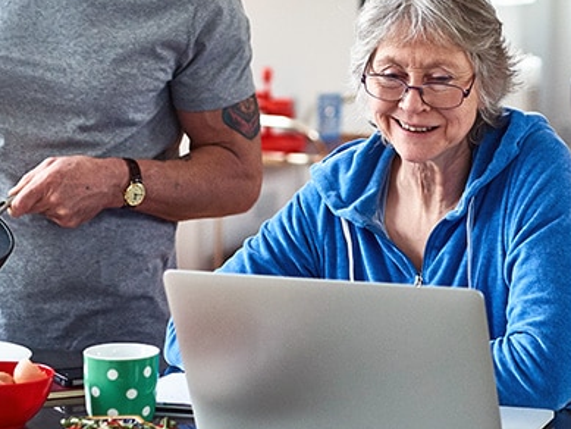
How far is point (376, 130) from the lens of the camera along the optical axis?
2.62m

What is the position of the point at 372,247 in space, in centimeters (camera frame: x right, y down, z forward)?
(12, 4, 264)

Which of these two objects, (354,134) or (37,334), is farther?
(354,134)

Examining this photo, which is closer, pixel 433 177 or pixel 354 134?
pixel 433 177

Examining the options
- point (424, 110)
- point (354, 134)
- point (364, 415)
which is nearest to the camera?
point (364, 415)

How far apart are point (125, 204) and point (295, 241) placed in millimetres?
240

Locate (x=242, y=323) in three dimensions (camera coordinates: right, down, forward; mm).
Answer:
(-47, 120, 2143)

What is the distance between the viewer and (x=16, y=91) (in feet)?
8.97

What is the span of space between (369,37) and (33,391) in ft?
2.29

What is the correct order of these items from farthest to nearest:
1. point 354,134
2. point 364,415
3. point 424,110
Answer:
point 354,134 > point 424,110 > point 364,415

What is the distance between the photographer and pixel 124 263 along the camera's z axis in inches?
108

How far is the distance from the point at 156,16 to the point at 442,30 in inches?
16.9

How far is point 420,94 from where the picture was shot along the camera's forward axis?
253 cm

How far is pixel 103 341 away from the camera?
2725mm

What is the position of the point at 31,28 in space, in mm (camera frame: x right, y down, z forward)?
(-358, -262, 2727)

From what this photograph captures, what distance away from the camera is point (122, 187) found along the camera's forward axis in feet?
8.64

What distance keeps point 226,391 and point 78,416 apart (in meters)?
0.22

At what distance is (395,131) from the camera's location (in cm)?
255

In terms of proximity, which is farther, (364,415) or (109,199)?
(109,199)

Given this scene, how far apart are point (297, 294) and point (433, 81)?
0.53m

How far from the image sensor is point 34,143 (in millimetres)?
2732

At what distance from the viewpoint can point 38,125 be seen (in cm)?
273

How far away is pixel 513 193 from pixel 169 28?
563 millimetres
